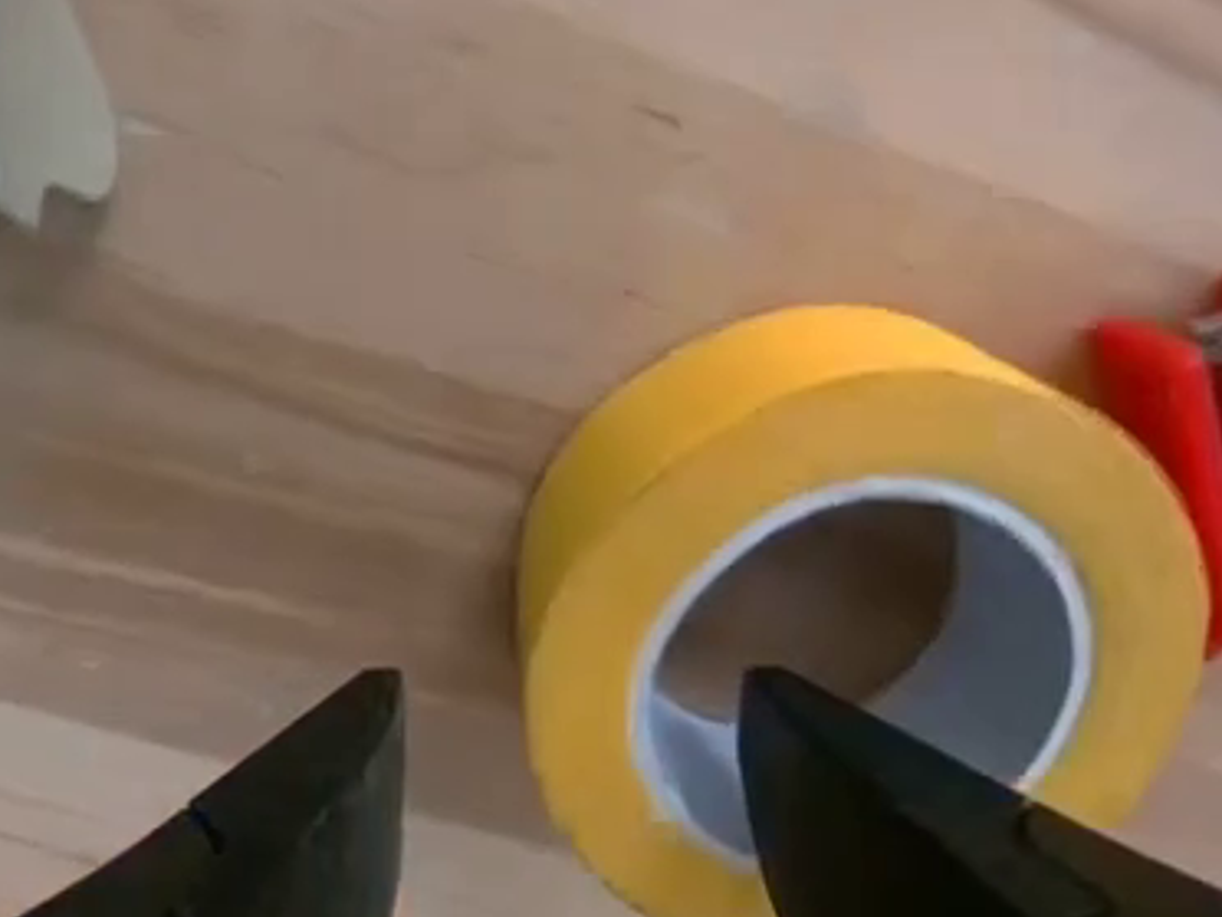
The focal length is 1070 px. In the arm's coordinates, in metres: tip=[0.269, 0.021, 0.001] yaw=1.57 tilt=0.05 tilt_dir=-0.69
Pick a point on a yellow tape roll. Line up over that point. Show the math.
Yellow tape roll: at (829, 409)
Spot straight below the gripper: (592, 710)
Offset right in the image ≈ 0.018 m
Offset up in the image ≈ 0.034 m
Image right, in the arm's axes = (cos(yaw), sin(yaw)) = (cos(1.57), sin(1.57)) = (0.001, 1.000)
Image up, in the arm's axes = (-sin(yaw), cos(yaw)) = (-1.000, 0.001)
Move = offset right × image right + offset up × image up = 0.018 × (0.001, 1.000) + 0.034 × (-1.000, 0.001) = (-0.034, 0.018) m
Goal = tip + move = (0.269, 0.021) + (-0.034, 0.018) = (0.235, 0.039) m
Distance to move = √((-0.034)² + 0.018²) = 0.038 m
Lined up already (within 0.02 m)? 0.038 ≥ 0.02, so no
